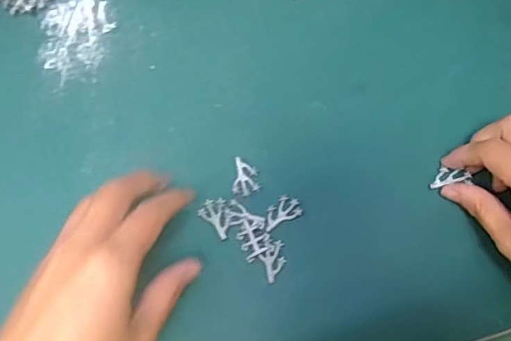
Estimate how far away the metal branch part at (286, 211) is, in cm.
33.0
